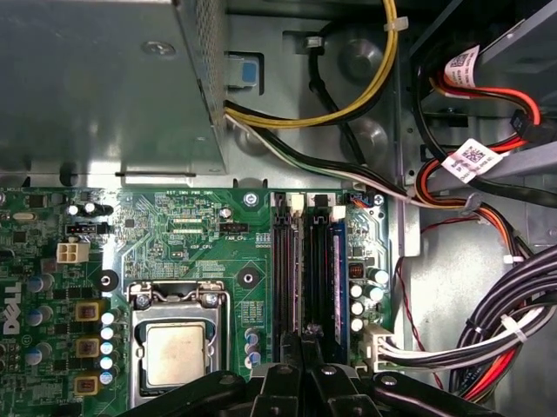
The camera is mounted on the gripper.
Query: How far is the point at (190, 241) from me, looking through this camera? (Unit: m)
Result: approx. 0.187 m
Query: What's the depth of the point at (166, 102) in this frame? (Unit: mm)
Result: approx. 89 mm
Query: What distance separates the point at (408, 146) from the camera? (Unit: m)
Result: approx. 0.208 m
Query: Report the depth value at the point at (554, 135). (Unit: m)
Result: approx. 0.124 m
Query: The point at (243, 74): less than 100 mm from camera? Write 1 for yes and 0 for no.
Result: 0
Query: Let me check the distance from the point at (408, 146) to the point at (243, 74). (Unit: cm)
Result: approx. 10.9 cm
